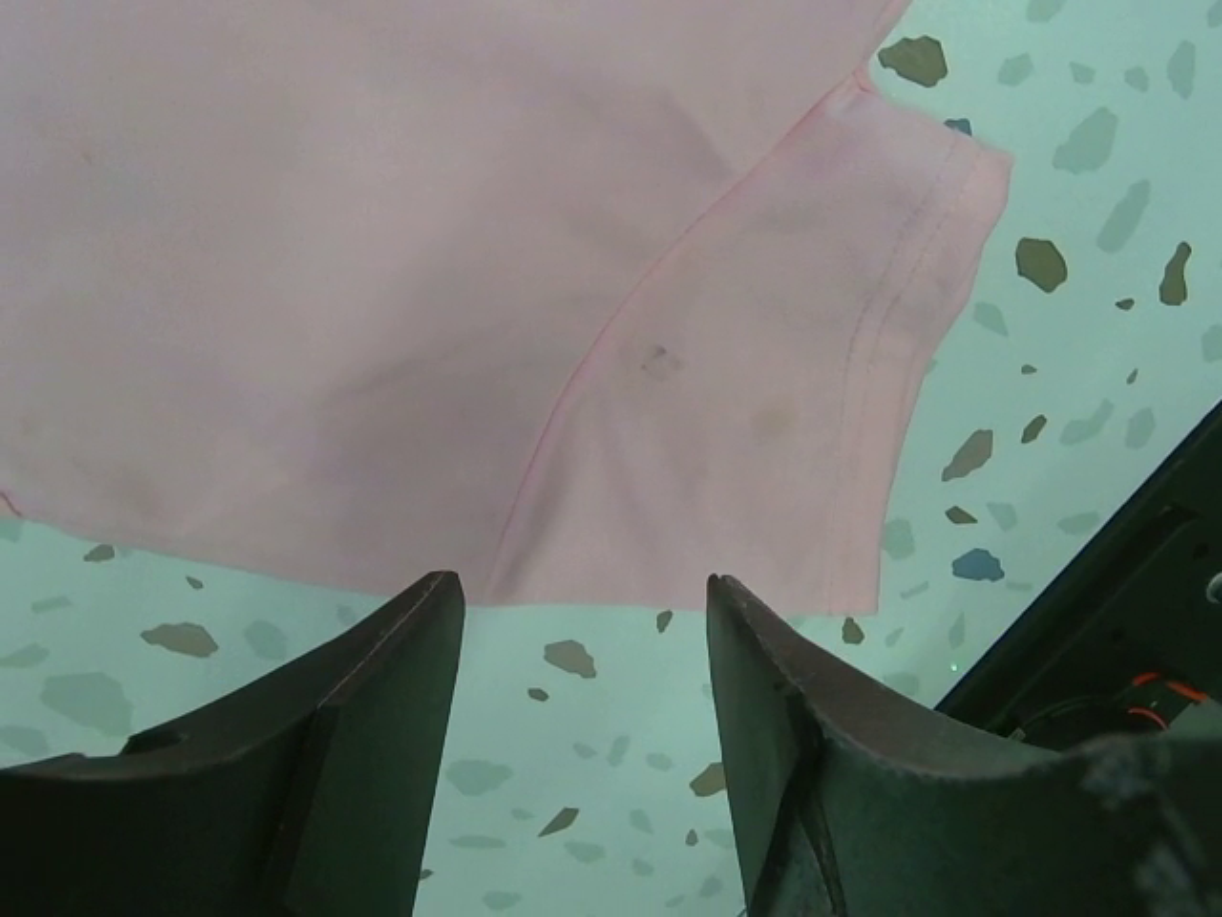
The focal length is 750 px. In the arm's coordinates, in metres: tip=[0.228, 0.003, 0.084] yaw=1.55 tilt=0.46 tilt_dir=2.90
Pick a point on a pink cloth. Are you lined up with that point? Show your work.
Pink cloth: at (548, 300)
Where the gripper would land: (563, 449)
Error right in the picture ≈ -0.003 m
Error up in the picture ≈ 0.043 m
Picture right, in the arm's axes = (cos(yaw), sin(yaw)) = (cos(1.55), sin(1.55)) = (0.021, 1.000)
Picture up, in the arm's axes = (-sin(yaw), cos(yaw)) = (-1.000, 0.021)
Move = error right × picture right + error up × picture up = -0.003 × (0.021, 1.000) + 0.043 × (-1.000, 0.021) = (-0.043, -0.002) m
New position = tip + move = (0.228, 0.003) + (-0.043, -0.002) = (0.185, 0.001) m
Length of the move = √((-0.043)² + (-0.002)²) = 0.043 m
Lined up (within 0.02 m)? 0.043 ≥ 0.02, so no
